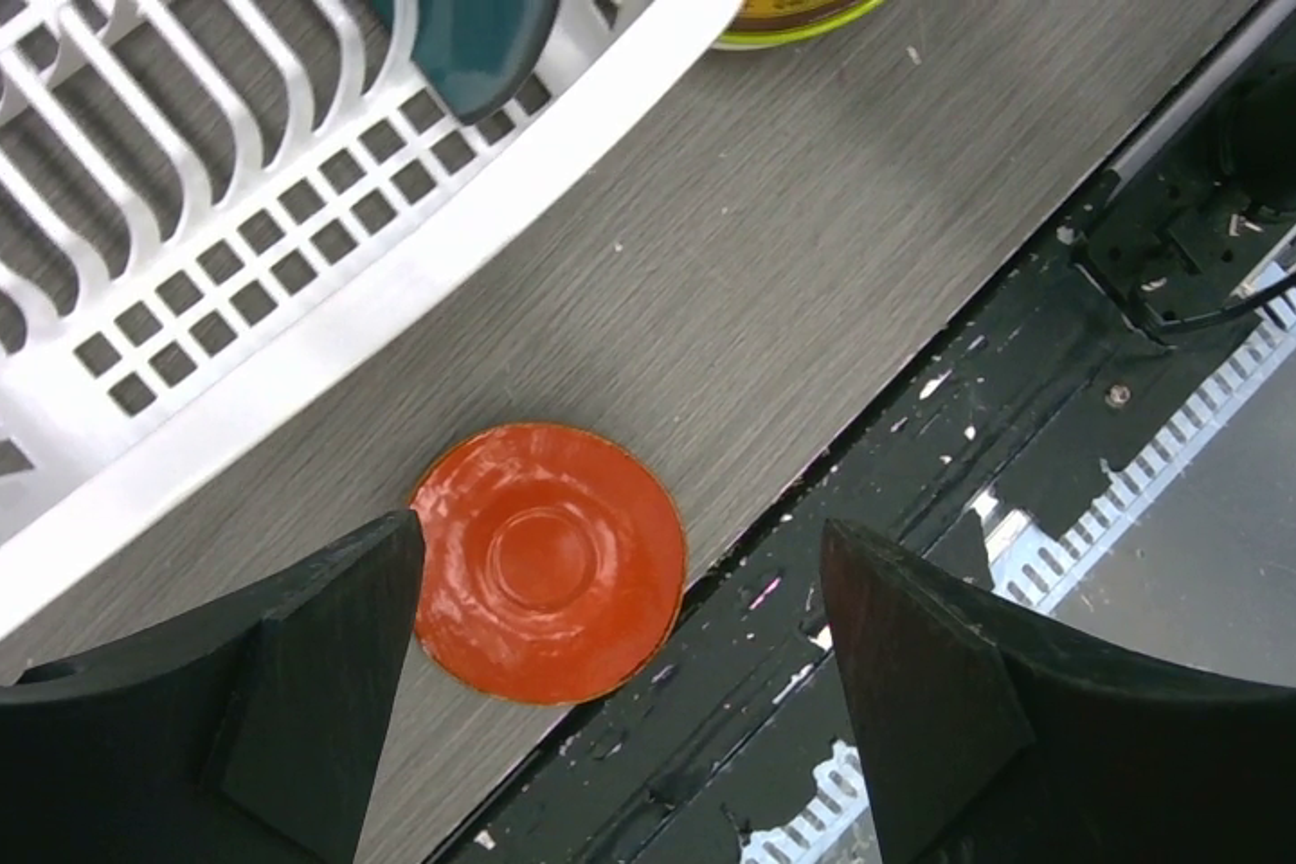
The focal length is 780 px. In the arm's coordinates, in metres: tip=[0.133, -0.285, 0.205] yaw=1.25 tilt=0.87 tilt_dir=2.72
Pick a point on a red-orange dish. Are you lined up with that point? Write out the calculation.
Red-orange dish: pixel (549, 517)
Where the gripper would land if lowered vertically: (572, 474)
Gap right in the picture ≈ -0.009 m
Gap up in the picture ≈ -0.018 m
Picture right, in the arm's axes = (cos(yaw), sin(yaw)) = (cos(1.25), sin(1.25)) = (0.315, 0.949)
Picture up, in the arm's axes = (-sin(yaw), cos(yaw)) = (-0.949, 0.315)
Move = gap right × picture right + gap up × picture up = -0.009 × (0.315, 0.949) + (-0.018) × (-0.949, 0.315) = (0.014, -0.014) m
New position = tip + move = (0.133, -0.285) + (0.014, -0.014) = (0.147, -0.299) m
Length of the move = √(0.014² + (-0.014)²) = 0.01980 m
Lined up (within 0.02 m)? 0.01980 < 0.02, so yes
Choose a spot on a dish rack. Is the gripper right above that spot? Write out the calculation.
Dish rack: pixel (114, 323)
Where the gripper would land if lowered vertically: (572, 474)
Gap right in the picture ≈ -0.180 m
Gap up in the picture ≈ 0.059 m
Picture right, in the arm's axes = (cos(yaw), sin(yaw)) = (cos(1.25), sin(1.25)) = (0.315, 0.949)
Picture up, in the arm's axes = (-sin(yaw), cos(yaw)) = (-0.949, 0.315)
Move = gap right × picture right + gap up × picture up = -0.180 × (0.315, 0.949) + 0.059 × (-0.949, 0.315) = (-0.113, -0.152) m
New position = tip + move = (0.133, -0.285) + (-0.113, -0.152) = (0.020, -0.437) m
Length of the move = √((-0.113)² + (-0.152)²) = 0.189 m
Lined up (within 0.02 m)? 0.189 ≥ 0.02, so no
